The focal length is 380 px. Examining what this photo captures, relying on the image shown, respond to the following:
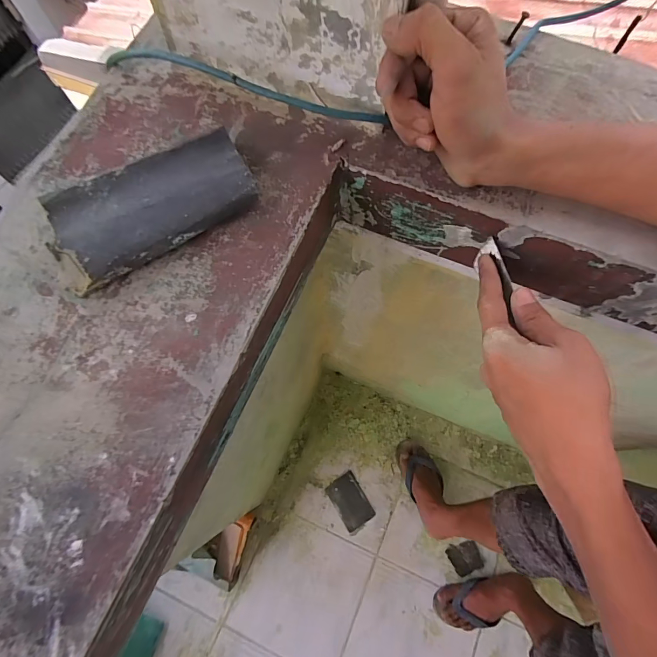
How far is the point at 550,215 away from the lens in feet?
0.93

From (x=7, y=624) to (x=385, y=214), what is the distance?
36.5 centimetres

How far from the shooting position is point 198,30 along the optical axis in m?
0.29

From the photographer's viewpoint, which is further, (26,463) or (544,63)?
(544,63)

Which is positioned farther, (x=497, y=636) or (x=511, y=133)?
(x=497, y=636)

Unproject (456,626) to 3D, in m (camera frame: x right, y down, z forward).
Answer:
(0.321, 0.739, 0.928)

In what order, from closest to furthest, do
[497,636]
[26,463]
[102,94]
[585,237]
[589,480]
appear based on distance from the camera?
[589,480], [26,463], [585,237], [102,94], [497,636]

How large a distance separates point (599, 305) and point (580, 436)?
0.17 m

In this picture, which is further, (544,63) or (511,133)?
(544,63)

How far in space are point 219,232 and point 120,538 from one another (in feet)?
0.67

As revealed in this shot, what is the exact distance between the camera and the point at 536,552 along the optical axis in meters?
0.58

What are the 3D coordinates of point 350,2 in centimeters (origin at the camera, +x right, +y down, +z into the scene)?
(1.4, -20.4, 23.5)

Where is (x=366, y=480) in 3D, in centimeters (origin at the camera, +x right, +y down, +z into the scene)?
(11.1, 43.3, 107.1)

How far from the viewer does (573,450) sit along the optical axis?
0.715ft

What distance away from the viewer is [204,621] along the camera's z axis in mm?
950

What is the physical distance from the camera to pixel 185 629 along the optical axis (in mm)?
938

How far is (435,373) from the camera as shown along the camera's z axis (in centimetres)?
80.8

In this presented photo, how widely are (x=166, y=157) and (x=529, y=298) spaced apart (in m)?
0.29

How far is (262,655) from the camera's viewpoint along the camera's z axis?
0.93 metres

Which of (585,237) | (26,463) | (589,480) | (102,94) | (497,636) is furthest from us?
(497,636)

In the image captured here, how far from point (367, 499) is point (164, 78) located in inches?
40.92

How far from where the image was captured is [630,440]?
69.1 cm

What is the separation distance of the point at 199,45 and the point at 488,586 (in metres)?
1.19
